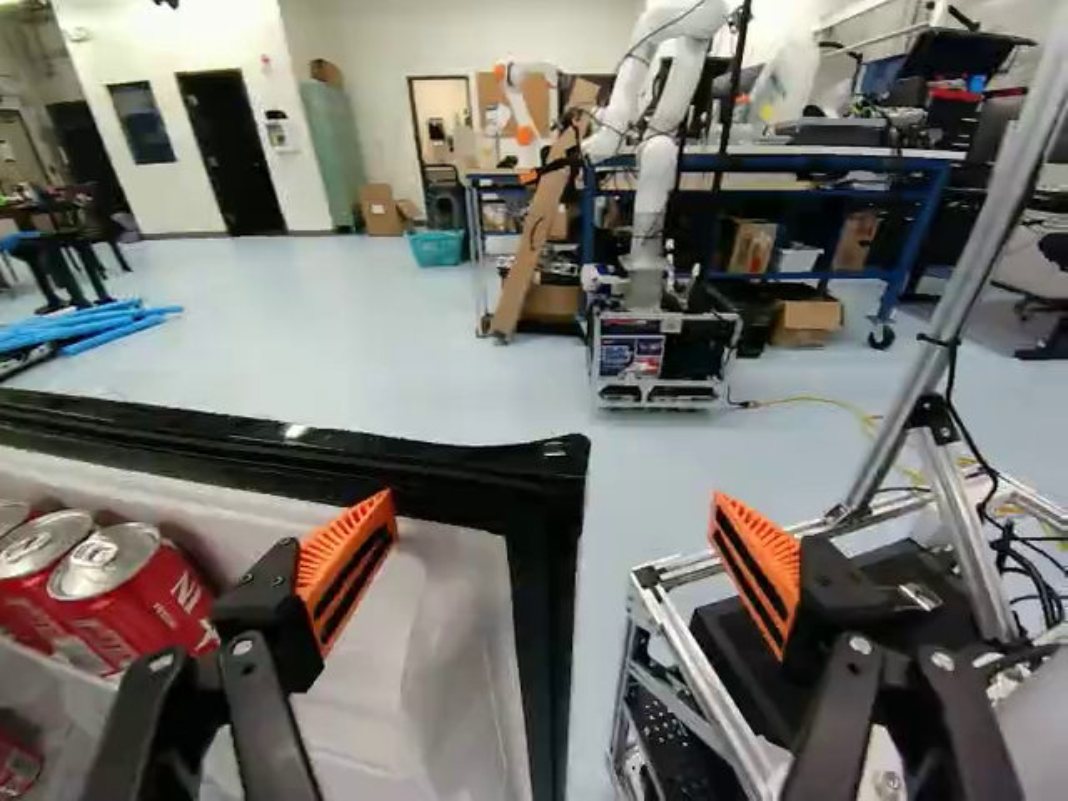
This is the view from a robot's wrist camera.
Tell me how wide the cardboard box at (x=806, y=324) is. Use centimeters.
27
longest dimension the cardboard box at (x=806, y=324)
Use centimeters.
38
